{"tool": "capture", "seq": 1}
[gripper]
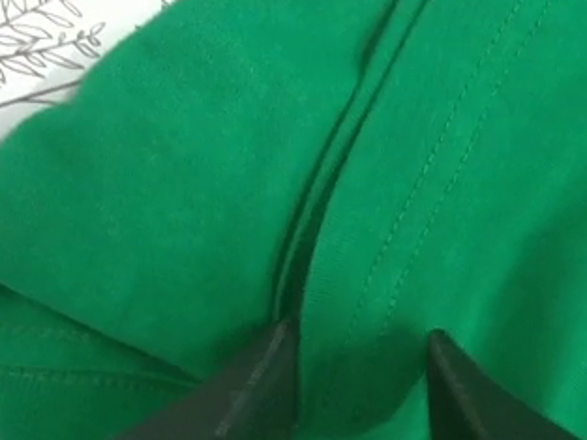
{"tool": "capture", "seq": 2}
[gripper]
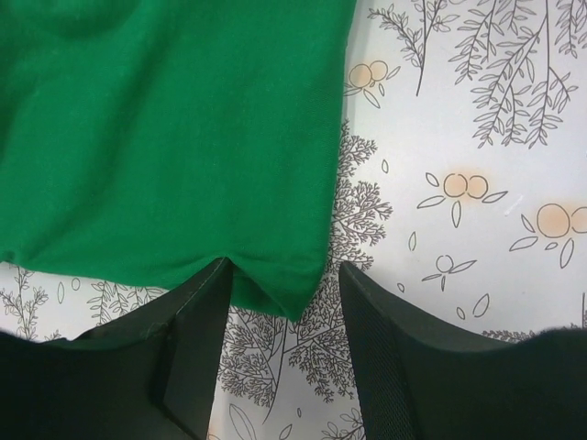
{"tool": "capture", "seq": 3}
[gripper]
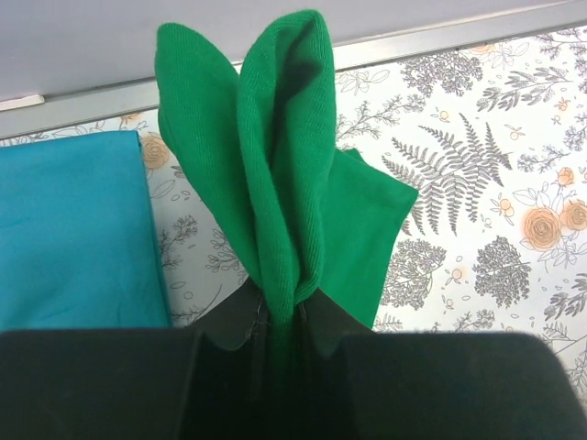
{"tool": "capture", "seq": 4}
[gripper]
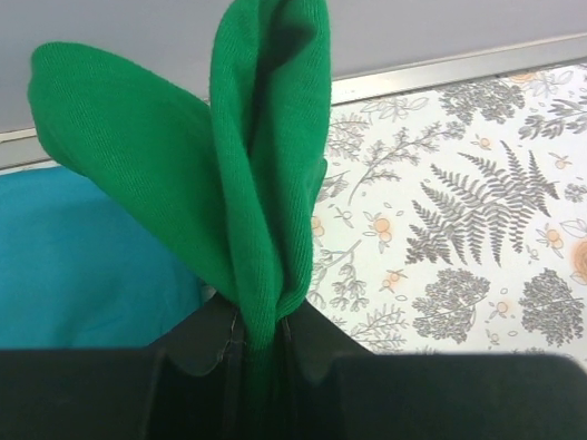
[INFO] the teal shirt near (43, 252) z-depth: 313 millimetres.
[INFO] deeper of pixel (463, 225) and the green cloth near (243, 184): Pixel (463, 225).
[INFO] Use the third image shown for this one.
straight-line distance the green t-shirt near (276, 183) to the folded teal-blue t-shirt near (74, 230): 225 millimetres.
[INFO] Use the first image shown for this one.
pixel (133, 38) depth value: 138 millimetres.
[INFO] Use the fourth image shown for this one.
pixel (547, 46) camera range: 421 millimetres.
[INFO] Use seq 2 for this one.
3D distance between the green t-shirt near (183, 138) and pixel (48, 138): 70 millimetres.
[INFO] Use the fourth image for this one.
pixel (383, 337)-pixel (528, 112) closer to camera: Pixel (383, 337).
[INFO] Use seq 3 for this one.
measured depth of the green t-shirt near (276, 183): 99 millimetres.
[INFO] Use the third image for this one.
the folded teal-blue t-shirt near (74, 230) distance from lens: 263 millimetres.
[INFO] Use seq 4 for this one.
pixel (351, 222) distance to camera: 362 millimetres.
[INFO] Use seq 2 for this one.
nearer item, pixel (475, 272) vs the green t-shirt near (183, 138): Pixel (475, 272).
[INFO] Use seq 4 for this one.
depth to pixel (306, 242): 93 millimetres.
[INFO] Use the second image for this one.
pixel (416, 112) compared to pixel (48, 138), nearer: Pixel (416, 112).
